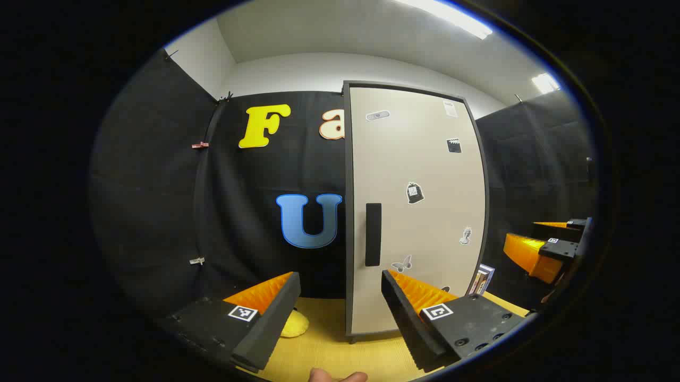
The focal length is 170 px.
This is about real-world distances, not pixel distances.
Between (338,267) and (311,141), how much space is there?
0.752 metres

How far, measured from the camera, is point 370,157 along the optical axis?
35.7 centimetres

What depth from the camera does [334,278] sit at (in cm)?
78.0

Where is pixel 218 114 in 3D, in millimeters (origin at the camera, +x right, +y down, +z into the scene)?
(-767, -575, 771)

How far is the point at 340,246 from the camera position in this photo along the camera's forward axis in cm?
79.3

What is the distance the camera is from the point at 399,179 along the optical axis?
353mm

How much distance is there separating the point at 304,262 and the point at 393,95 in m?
0.870

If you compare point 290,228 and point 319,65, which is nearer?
point 290,228

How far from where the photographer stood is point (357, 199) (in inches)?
13.84

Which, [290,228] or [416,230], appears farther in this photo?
[290,228]

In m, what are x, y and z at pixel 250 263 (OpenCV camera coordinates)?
(-0.474, 0.427, 0.755)

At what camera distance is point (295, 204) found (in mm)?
796

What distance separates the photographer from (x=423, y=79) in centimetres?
101.8

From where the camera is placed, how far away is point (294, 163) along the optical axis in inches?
32.52

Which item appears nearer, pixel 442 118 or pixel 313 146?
pixel 442 118

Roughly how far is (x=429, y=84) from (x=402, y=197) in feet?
4.635

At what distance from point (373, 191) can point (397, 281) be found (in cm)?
25.2
